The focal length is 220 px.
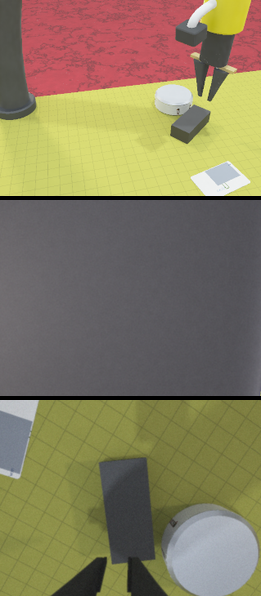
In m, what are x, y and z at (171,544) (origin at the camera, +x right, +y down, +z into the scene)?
(0.036, 0.041, 0.188)

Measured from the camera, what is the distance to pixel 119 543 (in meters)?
0.191

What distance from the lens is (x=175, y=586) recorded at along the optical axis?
0.233 metres

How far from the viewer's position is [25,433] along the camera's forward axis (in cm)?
19.7

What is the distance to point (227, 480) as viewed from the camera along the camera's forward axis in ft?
0.697

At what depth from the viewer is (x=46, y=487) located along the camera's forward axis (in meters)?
0.207

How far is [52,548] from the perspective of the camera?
21.9 cm

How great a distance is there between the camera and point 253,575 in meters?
0.233

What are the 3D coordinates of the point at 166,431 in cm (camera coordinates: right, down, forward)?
(3.4, -6.2, 20.2)

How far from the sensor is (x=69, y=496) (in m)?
0.210

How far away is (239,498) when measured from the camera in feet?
0.710
